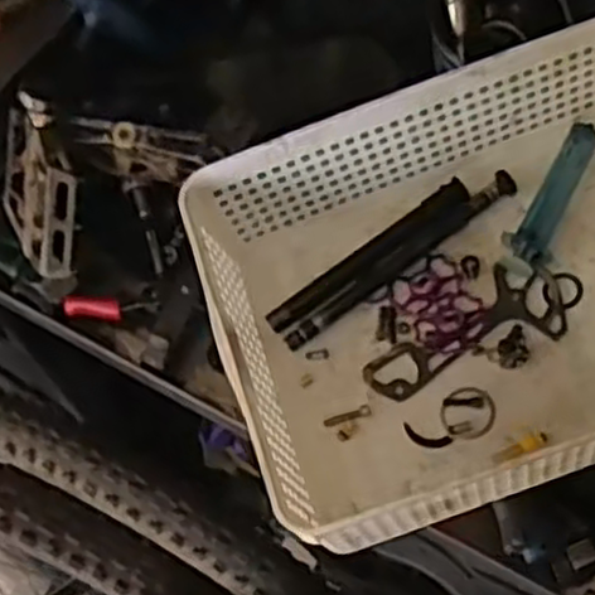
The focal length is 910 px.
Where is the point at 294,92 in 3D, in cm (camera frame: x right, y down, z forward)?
(0.2, -14.4, 69.3)

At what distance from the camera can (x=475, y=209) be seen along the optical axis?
60.4cm

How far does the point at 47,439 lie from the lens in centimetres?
83.5

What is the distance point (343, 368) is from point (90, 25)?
30.2 centimetres

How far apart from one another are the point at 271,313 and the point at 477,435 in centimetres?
15.5

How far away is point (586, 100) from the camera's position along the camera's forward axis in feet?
1.96

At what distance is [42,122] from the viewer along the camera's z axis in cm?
62.6

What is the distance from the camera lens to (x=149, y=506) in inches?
31.34

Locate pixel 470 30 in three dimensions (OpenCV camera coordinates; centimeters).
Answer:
(12.4, -18.4, 66.0)

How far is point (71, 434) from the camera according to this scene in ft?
2.75

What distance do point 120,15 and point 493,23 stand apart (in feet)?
0.84

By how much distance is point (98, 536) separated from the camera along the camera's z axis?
842mm

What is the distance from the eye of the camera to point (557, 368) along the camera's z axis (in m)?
0.55

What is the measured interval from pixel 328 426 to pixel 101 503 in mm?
320

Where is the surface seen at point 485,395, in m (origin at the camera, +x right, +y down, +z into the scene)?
(0.117, 0.060, 0.551)

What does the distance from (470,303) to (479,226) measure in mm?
59

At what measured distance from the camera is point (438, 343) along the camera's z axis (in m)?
0.57

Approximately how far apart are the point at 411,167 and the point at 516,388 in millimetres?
166
